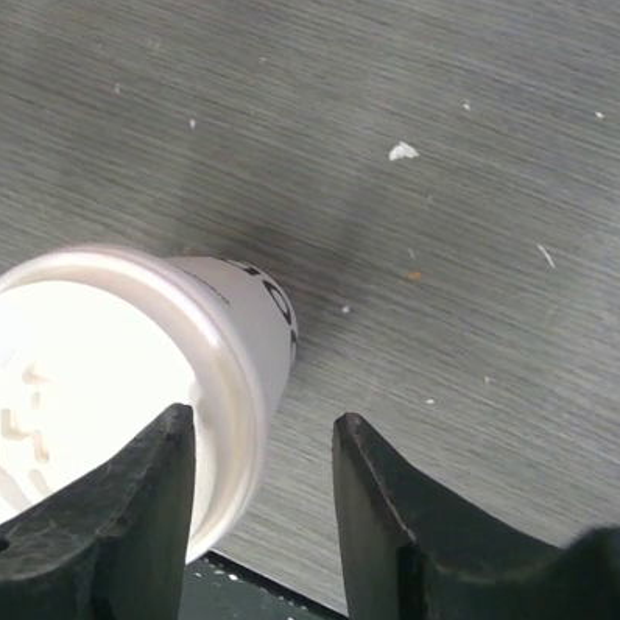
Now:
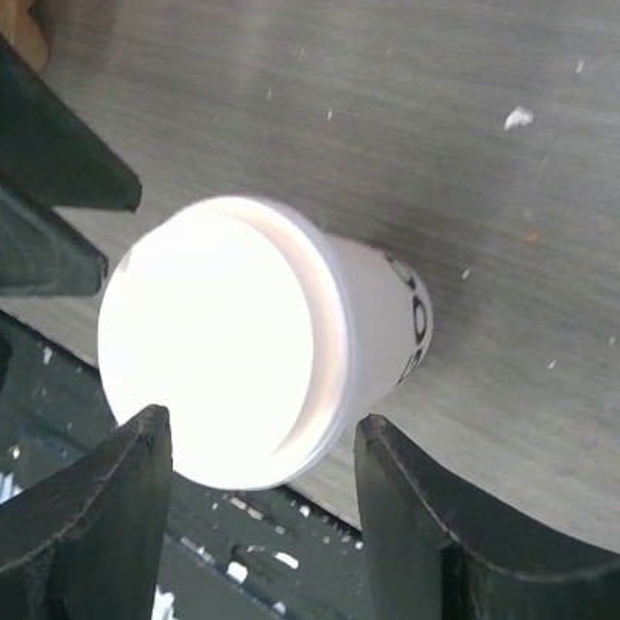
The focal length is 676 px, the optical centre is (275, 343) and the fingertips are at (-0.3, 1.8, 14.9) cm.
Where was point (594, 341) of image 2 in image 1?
[470, 379]
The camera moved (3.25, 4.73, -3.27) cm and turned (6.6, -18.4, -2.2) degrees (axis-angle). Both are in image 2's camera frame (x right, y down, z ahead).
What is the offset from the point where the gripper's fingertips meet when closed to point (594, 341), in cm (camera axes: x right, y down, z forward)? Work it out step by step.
Match in image 1: (470, 379)
Lens distortion: small
Without the rotation = (470, 379) rotated by (-6.6, 18.4, 2.2) degrees = (741, 485)
Shift in x = 741 - 594 = 147 px
Pixels from centre = 741 - 275 = 466 px
Depth = (focal length × move right - pixels from centre × move ahead) / shift = (676 × 3.25 - 466 × (-3.27)) / 147 = (2197 - (-1523.82)) / 147 = 3720.82 / 147 = 25.3 cm
Right of the camera = (x - centre x) × depth / focal length = (594 - 275) × 25.3 / 676 = 11.9 cm
Down from the camera = (y - centre y) × depth / focal length = (341 - 343) × 25.3 / 676 = -0.1 cm
From the fingertips = (right, down, depth) - fingertips = (11.9, -0.1, 25.3) - (-0.3, 1.8, 14.9) = (12.2, -1.9, 10.4) cm
If I closed now, would that point be between the fingertips? no
